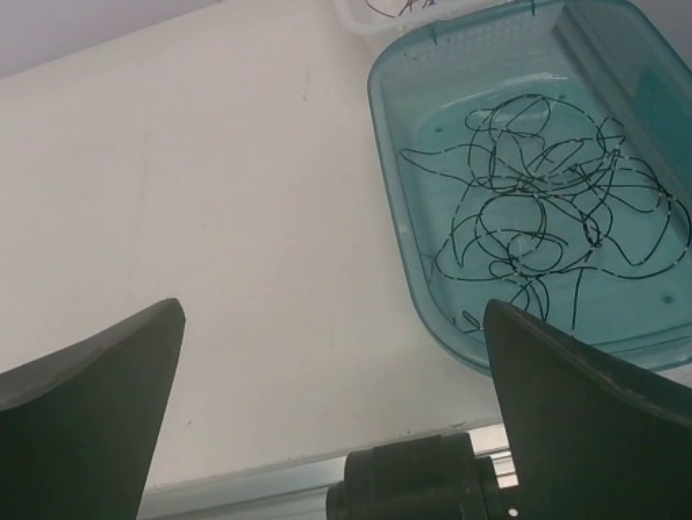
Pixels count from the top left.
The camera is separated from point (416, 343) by 0.47 meters.
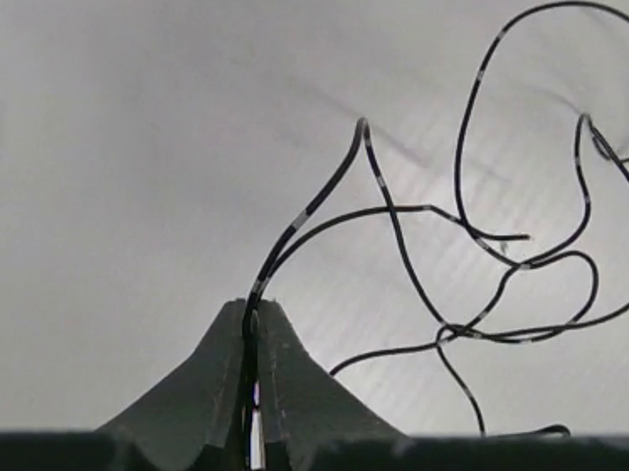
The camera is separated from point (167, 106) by 0.22 meters.
